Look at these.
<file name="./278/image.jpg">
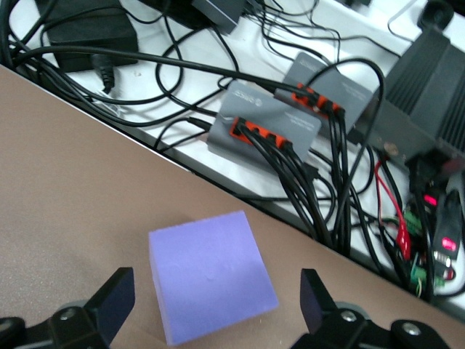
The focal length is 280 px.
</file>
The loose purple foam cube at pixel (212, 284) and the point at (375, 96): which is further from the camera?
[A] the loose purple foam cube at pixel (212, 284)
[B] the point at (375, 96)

B

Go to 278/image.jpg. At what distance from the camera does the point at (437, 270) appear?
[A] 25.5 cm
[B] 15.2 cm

A

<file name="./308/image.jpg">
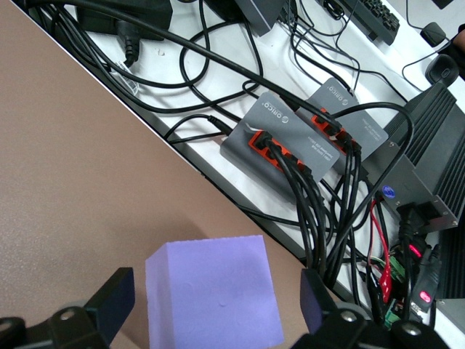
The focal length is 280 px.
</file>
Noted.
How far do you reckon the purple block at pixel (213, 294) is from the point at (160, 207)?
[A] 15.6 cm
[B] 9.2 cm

B

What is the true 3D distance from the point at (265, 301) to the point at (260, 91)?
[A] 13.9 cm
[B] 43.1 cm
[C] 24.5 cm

C

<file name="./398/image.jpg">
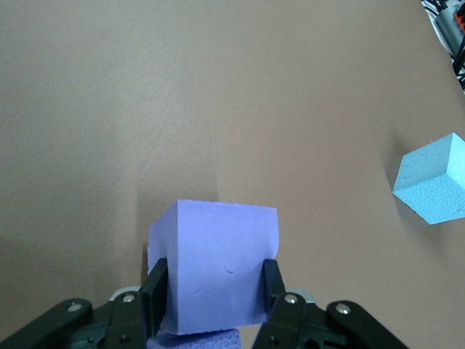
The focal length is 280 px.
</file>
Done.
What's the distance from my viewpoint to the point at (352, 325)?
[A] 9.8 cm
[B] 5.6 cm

A

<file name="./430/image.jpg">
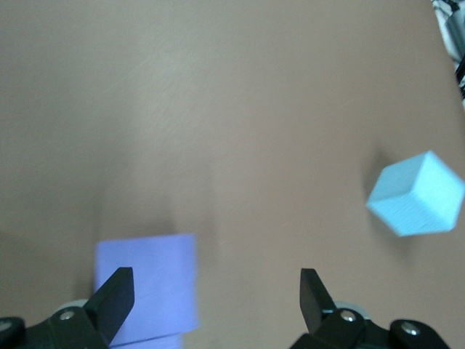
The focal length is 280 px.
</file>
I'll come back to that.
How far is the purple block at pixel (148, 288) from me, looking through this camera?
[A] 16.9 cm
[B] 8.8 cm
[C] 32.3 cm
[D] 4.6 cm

A

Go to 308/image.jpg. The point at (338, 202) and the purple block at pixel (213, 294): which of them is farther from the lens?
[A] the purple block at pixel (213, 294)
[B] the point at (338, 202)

B

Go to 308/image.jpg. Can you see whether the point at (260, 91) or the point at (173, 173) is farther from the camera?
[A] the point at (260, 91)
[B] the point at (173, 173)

A

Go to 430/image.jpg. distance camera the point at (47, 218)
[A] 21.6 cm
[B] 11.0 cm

A

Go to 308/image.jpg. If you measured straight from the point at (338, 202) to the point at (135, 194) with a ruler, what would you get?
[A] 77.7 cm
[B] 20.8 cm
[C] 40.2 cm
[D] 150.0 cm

B

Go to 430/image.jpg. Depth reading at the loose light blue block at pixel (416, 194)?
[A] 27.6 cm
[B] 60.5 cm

A

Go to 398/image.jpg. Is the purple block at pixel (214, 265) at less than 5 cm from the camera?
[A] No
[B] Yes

A

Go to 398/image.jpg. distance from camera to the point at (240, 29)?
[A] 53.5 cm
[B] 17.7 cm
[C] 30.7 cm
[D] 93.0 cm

C

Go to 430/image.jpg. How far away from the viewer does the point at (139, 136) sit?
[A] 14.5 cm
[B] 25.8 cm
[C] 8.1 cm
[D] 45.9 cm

B

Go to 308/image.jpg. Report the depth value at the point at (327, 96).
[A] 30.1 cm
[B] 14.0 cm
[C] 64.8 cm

A

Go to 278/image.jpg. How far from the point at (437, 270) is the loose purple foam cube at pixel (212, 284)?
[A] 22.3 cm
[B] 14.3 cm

A

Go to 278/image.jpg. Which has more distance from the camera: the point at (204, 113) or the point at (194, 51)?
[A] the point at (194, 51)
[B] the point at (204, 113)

A

